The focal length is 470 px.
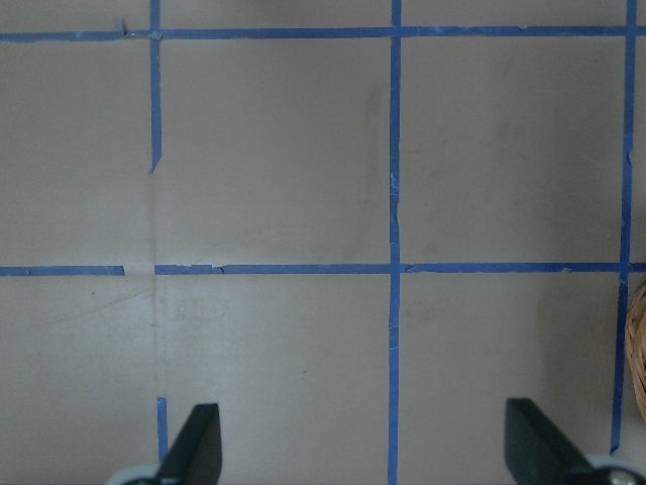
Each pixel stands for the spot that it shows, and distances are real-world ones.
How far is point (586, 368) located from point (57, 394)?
22.13 inches

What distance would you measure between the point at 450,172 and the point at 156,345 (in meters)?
0.354

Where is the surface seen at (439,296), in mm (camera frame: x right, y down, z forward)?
(119, 56, 488)

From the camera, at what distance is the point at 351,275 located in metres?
0.487

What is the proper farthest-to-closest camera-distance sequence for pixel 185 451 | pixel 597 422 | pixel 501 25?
pixel 597 422 > pixel 501 25 > pixel 185 451

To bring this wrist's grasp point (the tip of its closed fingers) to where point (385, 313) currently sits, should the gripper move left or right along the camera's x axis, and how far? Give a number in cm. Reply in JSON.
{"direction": "right", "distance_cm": 5.1}

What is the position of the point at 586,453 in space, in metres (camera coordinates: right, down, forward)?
(0.280, 0.225, 0.500)

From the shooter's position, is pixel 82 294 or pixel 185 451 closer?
pixel 185 451

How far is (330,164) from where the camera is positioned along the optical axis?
47.8 cm

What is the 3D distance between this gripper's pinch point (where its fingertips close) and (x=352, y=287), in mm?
328

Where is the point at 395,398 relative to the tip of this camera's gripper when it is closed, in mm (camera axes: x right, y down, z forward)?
(62, 107, 336)

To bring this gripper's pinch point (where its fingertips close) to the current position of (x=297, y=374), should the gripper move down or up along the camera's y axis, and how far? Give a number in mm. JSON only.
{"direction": "down", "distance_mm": 81}

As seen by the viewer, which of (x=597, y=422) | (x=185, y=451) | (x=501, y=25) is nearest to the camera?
(x=185, y=451)

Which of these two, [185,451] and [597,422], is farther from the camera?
[597,422]

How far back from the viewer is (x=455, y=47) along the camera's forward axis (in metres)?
0.469

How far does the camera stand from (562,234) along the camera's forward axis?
482mm

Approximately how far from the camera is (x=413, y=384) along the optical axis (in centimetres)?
49.5

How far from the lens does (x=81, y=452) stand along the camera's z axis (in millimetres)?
503

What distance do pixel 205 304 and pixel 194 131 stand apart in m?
0.178

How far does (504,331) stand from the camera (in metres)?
0.490

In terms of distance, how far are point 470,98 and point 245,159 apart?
0.772 feet

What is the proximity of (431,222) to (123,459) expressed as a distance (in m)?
0.413

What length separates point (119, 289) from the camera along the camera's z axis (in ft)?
1.606

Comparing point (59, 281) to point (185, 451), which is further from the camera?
point (59, 281)

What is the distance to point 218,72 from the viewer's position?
47.2 centimetres

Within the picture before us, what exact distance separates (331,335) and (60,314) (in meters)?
0.286

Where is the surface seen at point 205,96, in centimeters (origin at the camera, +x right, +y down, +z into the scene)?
(-12.1, -14.7, 47.4)
